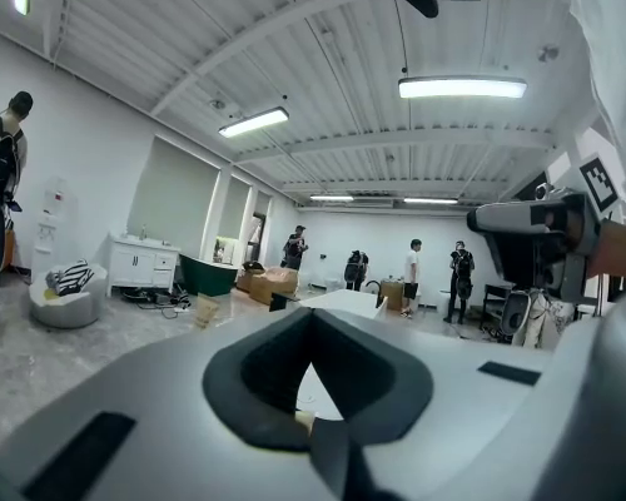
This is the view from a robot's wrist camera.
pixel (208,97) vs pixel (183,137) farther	pixel (183,137)
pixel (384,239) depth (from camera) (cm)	473
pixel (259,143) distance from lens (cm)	300
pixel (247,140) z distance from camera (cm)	293
